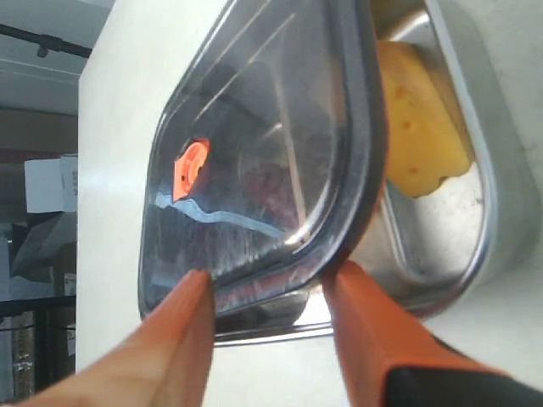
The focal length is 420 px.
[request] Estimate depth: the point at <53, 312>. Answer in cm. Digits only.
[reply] 147.2
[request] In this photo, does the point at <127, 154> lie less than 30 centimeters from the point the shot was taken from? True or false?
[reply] False.
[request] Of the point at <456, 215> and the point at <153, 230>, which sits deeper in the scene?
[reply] point at <153, 230>
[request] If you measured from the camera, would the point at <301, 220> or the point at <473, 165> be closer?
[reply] point at <301, 220>
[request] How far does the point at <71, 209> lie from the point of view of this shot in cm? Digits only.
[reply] 140.1
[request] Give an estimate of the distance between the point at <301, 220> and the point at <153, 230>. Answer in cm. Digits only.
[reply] 15.0
